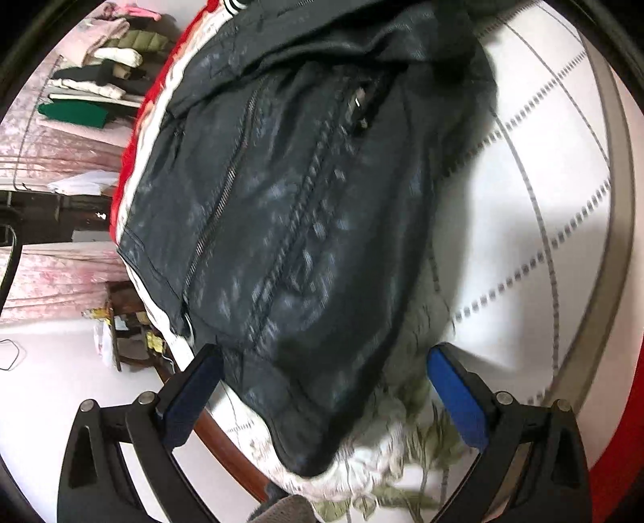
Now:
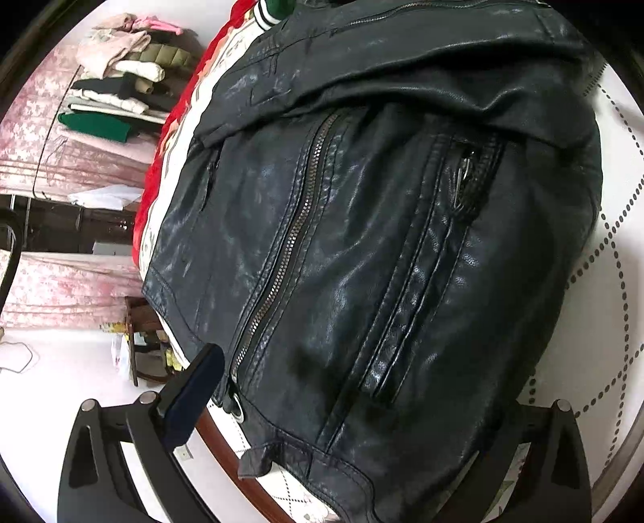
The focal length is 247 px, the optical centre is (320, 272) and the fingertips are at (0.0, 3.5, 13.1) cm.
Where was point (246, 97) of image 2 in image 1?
[208, 71]
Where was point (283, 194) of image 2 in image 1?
[228, 139]
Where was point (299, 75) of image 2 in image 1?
[247, 50]
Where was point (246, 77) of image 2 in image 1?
[210, 56]
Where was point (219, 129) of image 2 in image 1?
[186, 100]
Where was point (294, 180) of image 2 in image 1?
[236, 127]
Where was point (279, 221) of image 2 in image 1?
[224, 161]
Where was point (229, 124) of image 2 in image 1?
[194, 94]
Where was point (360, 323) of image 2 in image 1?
[279, 228]
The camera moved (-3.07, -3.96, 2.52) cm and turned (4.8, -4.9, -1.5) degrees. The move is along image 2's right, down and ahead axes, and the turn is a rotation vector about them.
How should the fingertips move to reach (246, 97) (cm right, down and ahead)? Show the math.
In image 1: (208, 71)
Lens distortion: too large to triangulate
Depth ≈ 18.3 cm
Right of the camera ≈ -7.0 cm
Down from the camera ≈ -16.7 cm
Offset = (right, down, depth) - fingertips = (-7.0, -16.7, 18.3) - (0.0, 3.5, 13.1) = (-7.0, -20.2, 5.2) cm
Would closing now pinch that exact spot? no
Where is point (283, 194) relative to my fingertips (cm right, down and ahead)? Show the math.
In image 1: (228, 139)
Lens distortion: too large to triangulate
Depth ≈ 15.0 cm
Right of the camera ≈ -2.3 cm
Down from the camera ≈ -5.0 cm
Offset = (right, down, depth) - fingertips = (-2.3, -5.0, 15.0) - (0.0, 3.5, 13.1) = (-2.3, -8.5, 1.9) cm
Would closing now pinch that exact spot? no
